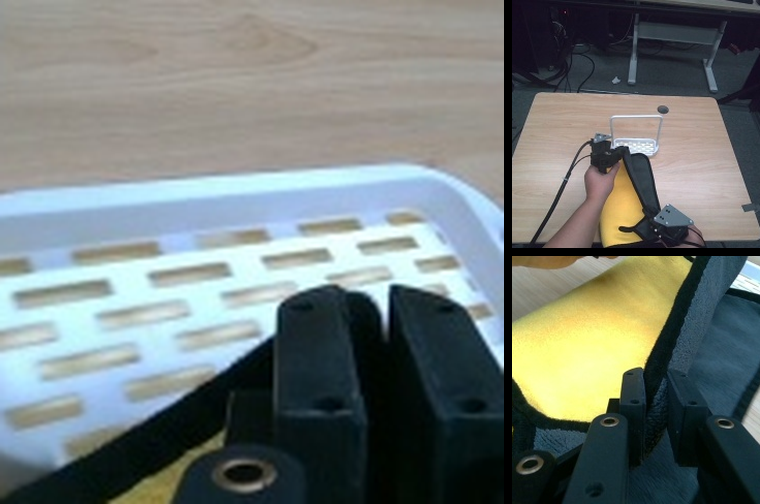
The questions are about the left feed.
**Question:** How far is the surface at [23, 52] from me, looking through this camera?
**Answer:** roughly 9.4 inches

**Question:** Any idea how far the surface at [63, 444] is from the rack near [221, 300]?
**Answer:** roughly 2.3 inches

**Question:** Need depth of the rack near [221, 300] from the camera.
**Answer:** roughly 7.4 inches

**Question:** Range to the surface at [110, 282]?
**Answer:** roughly 7.1 inches

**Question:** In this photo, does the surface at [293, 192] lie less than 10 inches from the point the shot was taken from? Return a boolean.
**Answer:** true

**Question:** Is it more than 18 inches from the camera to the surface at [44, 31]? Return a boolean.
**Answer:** false

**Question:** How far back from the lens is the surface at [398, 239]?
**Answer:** roughly 8.8 inches

